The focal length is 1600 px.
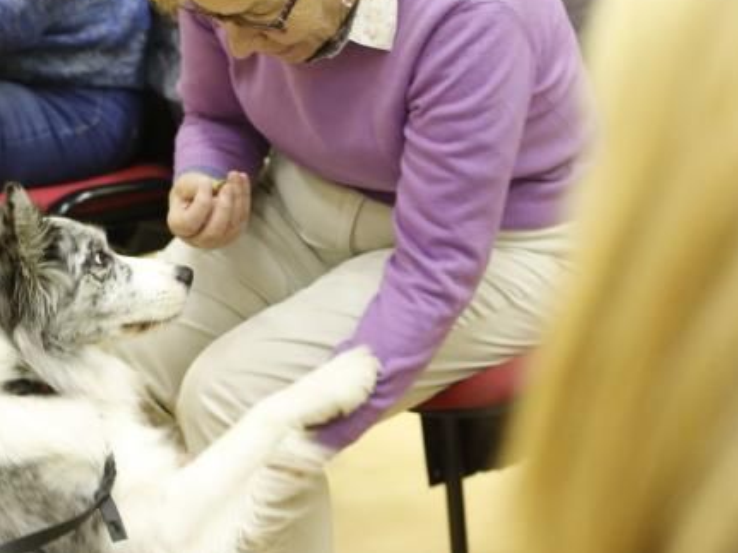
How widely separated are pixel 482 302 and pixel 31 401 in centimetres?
59

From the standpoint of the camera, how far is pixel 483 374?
6.92 feet

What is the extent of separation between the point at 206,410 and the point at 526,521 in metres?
1.43

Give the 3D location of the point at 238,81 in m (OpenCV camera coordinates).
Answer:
(-0.17, -0.26, 2.15)

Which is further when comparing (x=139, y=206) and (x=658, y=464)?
(x=139, y=206)

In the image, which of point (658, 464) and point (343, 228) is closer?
point (658, 464)

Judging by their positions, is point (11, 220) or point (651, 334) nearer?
point (651, 334)

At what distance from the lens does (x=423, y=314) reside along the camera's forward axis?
6.34 ft

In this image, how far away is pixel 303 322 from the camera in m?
2.04

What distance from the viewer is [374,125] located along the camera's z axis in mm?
1976

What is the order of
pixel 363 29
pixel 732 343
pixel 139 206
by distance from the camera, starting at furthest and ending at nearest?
pixel 139 206 → pixel 363 29 → pixel 732 343

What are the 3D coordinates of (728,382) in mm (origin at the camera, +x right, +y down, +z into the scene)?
(133, 40, 603)

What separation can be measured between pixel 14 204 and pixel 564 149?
71cm

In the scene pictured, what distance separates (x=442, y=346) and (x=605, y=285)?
143 centimetres

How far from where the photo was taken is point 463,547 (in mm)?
2693

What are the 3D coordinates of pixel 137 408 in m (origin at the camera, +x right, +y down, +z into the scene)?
(-0.32, 0.18, 2.18)

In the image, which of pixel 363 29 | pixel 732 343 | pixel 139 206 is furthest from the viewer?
pixel 139 206

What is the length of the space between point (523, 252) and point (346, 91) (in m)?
0.31

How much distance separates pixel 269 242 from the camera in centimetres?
224

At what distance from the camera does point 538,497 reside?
671mm

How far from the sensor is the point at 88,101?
2.58 metres

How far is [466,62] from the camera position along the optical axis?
6.17 feet

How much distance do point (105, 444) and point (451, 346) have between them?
0.46 metres
